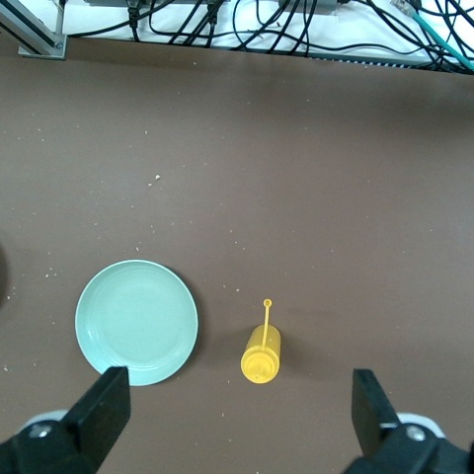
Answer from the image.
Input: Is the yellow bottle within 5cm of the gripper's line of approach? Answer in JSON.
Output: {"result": false}
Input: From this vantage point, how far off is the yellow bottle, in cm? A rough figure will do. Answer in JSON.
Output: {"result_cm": 47}
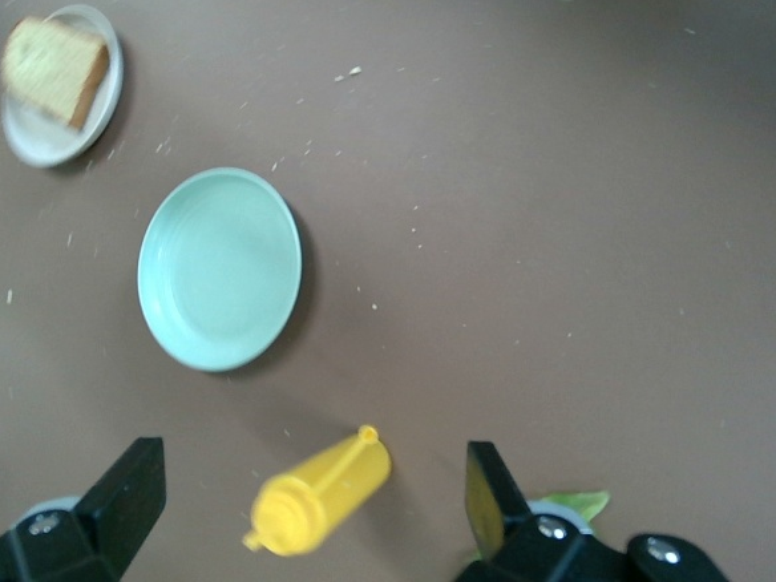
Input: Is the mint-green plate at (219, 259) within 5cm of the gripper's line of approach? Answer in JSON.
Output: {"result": false}
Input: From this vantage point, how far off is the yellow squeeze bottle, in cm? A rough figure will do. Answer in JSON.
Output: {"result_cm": 32}
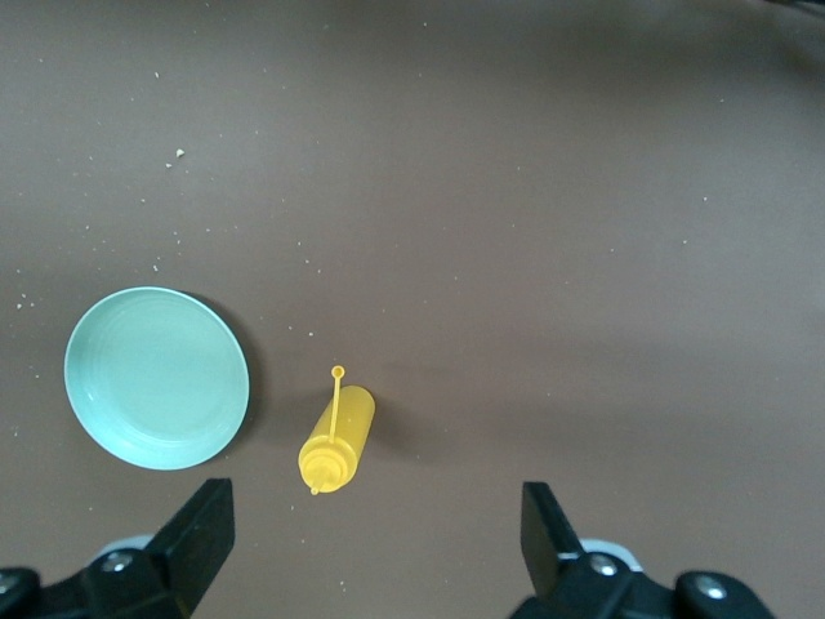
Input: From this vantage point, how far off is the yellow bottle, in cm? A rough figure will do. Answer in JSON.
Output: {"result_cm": 40}
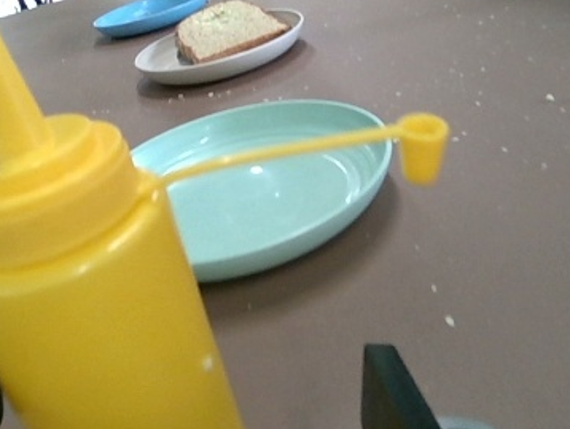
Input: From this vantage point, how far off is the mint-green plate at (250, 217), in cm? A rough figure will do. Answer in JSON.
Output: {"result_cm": 36}
